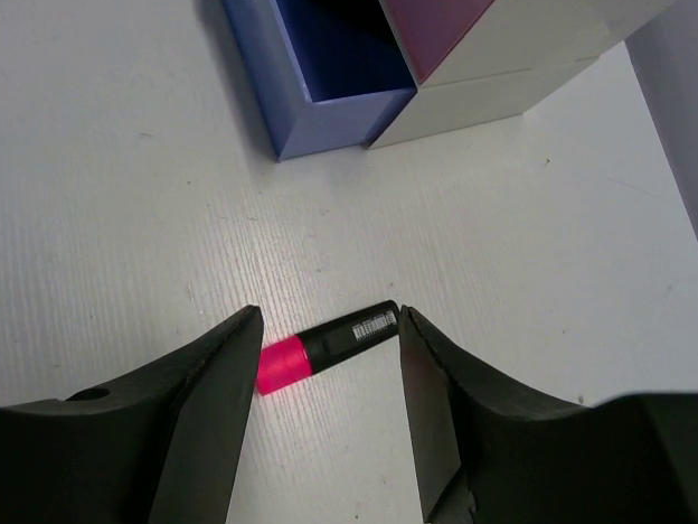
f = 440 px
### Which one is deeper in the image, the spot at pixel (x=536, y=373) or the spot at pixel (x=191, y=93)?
spot at pixel (x=536, y=373)

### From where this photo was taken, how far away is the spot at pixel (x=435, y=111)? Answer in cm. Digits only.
30

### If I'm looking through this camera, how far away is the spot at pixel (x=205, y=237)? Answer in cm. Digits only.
27

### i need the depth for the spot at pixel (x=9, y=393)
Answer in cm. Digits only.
22

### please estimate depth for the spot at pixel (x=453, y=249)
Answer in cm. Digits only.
34

